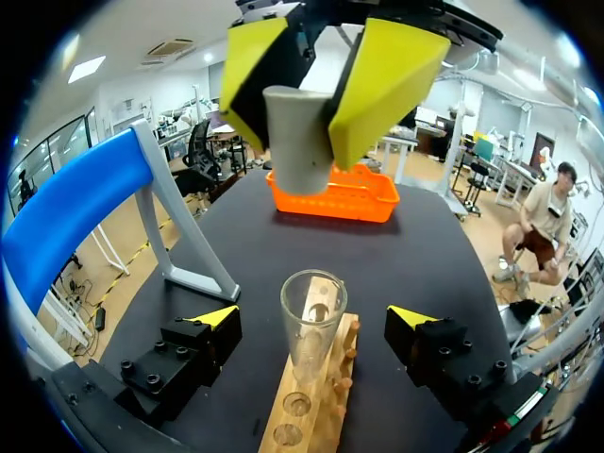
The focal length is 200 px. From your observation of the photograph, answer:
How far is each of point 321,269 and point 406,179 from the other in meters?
2.53

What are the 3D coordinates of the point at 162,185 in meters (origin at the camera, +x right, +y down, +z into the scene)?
(-0.160, -0.055, 0.166)

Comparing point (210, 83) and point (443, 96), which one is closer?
point (443, 96)

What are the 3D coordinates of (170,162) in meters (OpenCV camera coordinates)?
(-3.370, -1.752, 3.662)

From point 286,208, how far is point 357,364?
357mm

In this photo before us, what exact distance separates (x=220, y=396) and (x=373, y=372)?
0.635ft

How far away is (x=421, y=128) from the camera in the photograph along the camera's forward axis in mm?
3709

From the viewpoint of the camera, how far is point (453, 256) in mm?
359

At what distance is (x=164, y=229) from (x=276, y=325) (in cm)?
205.5

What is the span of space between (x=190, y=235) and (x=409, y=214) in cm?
48.2

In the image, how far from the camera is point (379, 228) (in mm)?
428

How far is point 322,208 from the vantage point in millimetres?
441

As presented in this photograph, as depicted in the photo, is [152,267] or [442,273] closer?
[442,273]

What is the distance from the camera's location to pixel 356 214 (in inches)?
17.26

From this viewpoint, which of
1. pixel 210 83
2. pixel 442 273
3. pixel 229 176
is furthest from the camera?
pixel 210 83

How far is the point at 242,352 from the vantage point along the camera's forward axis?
0.720ft

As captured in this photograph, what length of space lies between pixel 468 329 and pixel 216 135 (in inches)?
83.29

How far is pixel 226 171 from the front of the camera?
2.35 m

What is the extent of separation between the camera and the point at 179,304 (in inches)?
10.42

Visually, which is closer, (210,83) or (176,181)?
(176,181)

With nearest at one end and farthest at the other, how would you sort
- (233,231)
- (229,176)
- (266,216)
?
(233,231) → (266,216) → (229,176)

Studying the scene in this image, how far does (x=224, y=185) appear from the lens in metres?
2.22

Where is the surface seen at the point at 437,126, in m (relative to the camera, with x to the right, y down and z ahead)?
(3.154, -2.753, 3.757)
